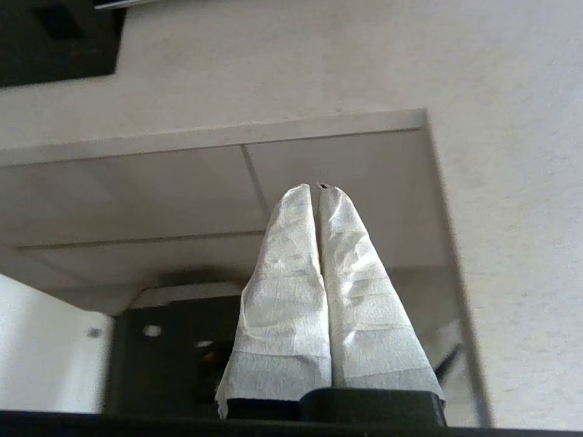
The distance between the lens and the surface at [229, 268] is 991 millimeters.
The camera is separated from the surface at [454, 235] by 394 millimeters.
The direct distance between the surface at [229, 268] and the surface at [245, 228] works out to 260 millimeters.
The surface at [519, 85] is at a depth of 456 millimeters.
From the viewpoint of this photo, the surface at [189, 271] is 1008 millimeters away.
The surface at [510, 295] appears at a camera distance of 367 millimeters.
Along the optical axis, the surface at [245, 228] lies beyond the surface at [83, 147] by 276 millimeters.
